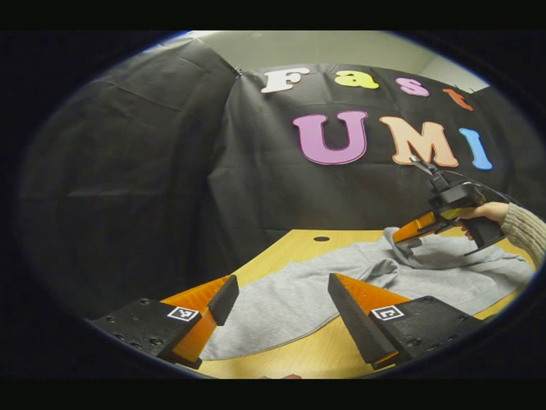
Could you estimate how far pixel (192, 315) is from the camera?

69 mm

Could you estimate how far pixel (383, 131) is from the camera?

585 mm

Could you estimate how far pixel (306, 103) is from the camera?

674 mm

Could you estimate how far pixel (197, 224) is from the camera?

736 mm

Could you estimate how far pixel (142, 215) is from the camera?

476 mm

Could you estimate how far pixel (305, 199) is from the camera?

713 mm

